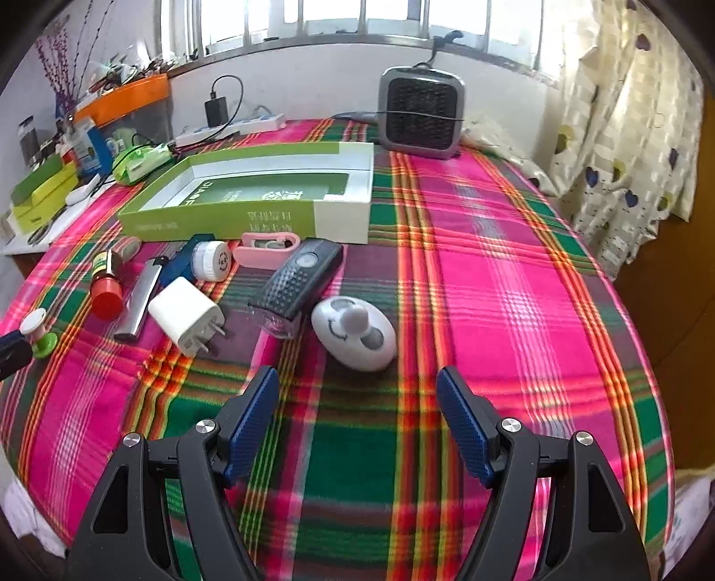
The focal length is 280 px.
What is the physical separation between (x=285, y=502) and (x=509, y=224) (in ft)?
0.908

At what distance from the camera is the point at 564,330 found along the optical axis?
14.7 cm

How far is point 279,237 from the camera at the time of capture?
178mm

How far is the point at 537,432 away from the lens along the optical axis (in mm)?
104

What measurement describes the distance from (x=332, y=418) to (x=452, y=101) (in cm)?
37.5

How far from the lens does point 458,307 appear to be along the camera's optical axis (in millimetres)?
160

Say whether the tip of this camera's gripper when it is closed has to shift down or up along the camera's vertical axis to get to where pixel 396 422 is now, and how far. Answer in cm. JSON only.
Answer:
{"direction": "down", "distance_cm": 1.8}

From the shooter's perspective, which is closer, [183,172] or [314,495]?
[314,495]

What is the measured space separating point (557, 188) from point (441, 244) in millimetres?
436

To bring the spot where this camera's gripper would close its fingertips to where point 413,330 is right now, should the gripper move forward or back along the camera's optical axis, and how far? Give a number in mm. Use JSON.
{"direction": "forward", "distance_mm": 19}

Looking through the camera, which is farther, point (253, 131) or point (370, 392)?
point (253, 131)

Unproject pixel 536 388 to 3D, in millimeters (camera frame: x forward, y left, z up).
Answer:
(122, -99, -48)

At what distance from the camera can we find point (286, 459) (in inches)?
3.97

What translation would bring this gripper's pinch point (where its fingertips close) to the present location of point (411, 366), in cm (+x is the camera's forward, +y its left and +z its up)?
(0.5, -2.7, 0.3)

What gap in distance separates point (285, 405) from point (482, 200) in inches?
10.69

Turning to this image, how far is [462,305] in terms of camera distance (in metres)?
0.161

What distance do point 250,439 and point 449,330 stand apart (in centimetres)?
11.6

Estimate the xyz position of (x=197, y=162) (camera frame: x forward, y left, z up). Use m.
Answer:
(0.281, 0.205, 0.177)

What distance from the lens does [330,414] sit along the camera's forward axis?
11.6 cm

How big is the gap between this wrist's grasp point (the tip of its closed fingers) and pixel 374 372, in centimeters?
0.9

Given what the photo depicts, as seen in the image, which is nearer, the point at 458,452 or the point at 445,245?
the point at 458,452

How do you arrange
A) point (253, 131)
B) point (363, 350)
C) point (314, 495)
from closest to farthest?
point (314, 495) < point (363, 350) < point (253, 131)

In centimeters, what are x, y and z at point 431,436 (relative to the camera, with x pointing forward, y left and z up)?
(10.9, -3.4, -6.1)

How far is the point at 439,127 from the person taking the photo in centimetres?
30.2

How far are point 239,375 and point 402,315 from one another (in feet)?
0.312

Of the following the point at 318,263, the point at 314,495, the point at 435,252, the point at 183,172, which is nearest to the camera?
the point at 314,495

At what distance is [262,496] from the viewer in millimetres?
88
